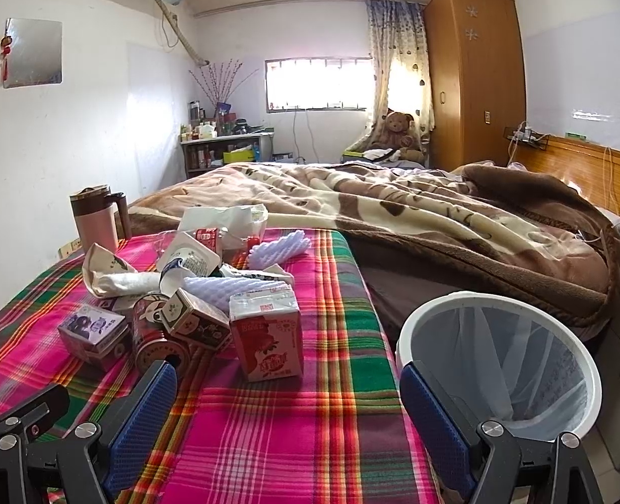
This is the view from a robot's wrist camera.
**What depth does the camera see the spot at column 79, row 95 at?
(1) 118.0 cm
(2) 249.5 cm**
(1)

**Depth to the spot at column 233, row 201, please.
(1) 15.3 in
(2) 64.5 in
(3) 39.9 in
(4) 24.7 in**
(3)

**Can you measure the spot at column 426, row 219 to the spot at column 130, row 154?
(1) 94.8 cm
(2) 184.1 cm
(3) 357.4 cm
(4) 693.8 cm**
(2)

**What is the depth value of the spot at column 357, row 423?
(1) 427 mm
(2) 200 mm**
(2)

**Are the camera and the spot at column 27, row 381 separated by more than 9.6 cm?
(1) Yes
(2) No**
(1)

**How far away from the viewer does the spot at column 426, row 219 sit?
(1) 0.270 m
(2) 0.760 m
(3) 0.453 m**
(2)

